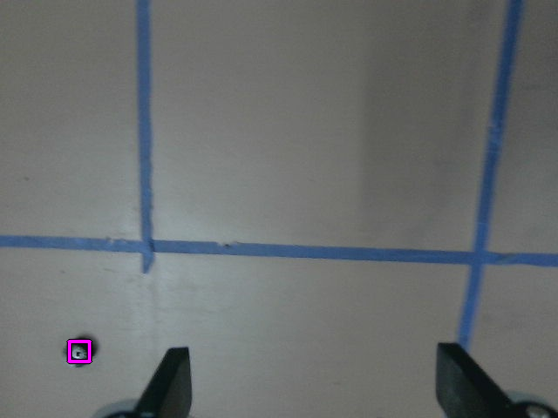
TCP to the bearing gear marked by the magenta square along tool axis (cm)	16.2
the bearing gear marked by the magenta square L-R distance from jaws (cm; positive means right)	-17.6
